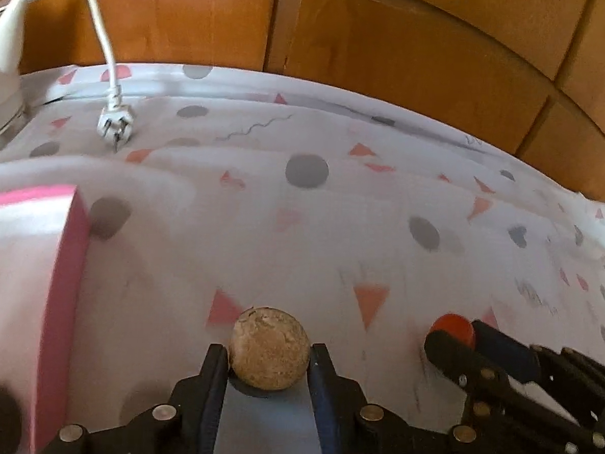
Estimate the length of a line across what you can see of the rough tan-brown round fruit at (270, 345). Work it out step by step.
Real span ≈ 3.0 cm
Endpoints: (259, 388), (280, 310)
Span in the image = √((280 - 259)² + (388 - 310)²) = 81 px
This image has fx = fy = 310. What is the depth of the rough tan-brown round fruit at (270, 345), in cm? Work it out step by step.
Distance from the camera = focal length × real span / span in the image = 310 × 3.0 / 81 = 11.5 cm
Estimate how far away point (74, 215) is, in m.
0.14
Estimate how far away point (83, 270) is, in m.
0.15
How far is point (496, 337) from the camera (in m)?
0.13
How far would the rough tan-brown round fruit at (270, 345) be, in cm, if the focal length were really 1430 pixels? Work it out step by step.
Distance from the camera = focal length × real span / span in the image = 1430 × 3.0 / 81 = 53.0 cm
